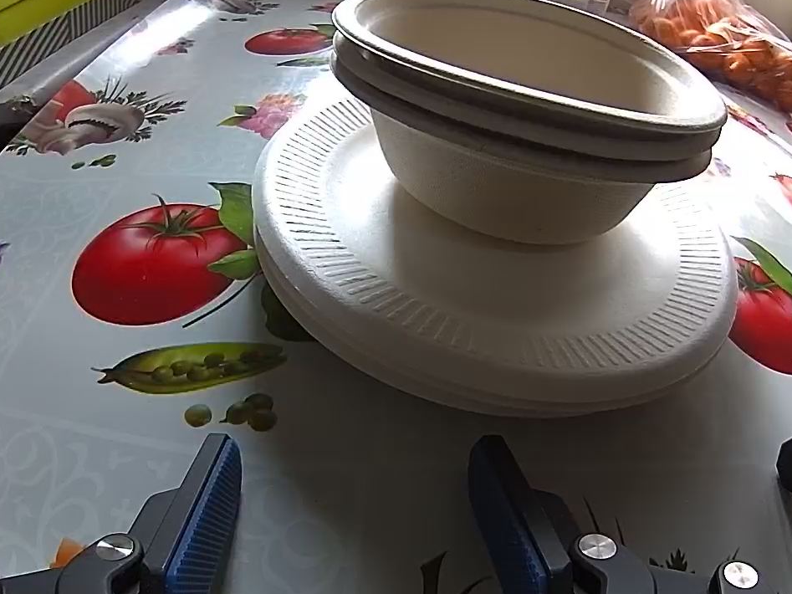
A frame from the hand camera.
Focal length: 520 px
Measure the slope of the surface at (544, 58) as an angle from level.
about 58 deg
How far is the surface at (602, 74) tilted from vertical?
about 31 deg
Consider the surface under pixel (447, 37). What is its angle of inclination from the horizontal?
about 58 deg
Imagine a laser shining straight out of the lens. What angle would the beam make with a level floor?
about 45 deg
